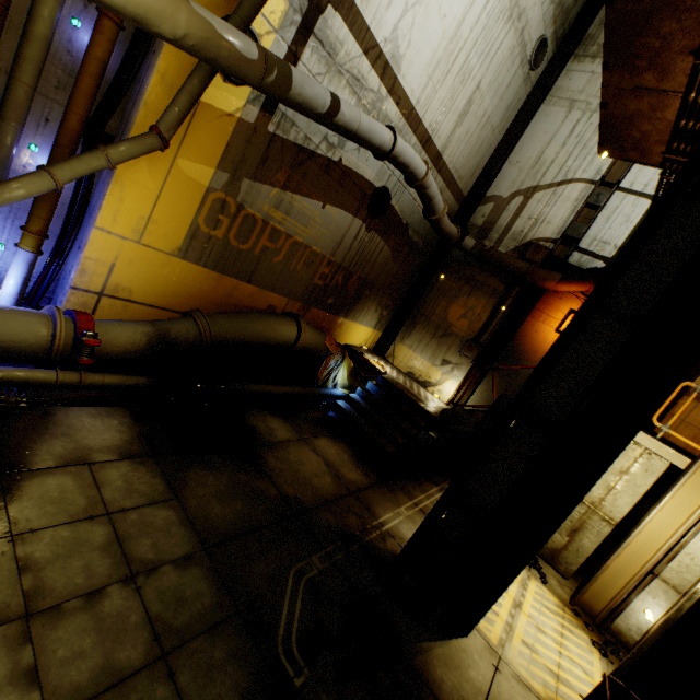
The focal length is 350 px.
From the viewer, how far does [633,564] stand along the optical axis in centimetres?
662

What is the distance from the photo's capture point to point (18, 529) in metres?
3.09

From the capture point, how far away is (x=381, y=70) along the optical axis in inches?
286

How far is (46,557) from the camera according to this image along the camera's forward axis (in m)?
3.03

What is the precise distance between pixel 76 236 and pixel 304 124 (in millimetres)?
4496

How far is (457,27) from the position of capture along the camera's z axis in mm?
8008

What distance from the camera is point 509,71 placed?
1005 centimetres

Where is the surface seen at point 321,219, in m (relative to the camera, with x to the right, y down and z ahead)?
(-0.69, -3.09, 8.28)

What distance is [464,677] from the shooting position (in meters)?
4.17

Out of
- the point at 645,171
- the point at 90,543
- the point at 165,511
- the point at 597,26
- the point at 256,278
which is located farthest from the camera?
the point at 597,26

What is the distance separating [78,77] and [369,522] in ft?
24.9

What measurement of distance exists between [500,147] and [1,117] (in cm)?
1254

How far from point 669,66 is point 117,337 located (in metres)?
9.04

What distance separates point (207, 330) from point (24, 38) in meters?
4.12

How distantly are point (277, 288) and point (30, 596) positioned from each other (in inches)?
265

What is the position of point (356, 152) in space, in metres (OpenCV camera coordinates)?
(0.14, -4.48, 7.94)

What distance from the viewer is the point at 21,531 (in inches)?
122

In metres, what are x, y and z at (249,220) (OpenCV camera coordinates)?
(-2.02, -2.62, 7.07)

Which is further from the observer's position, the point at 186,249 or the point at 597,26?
the point at 597,26

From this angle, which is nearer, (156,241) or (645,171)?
(156,241)

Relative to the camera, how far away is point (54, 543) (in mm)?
3152

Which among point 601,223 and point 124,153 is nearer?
point 124,153

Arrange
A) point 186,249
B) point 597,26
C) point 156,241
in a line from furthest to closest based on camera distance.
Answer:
point 597,26 → point 186,249 → point 156,241
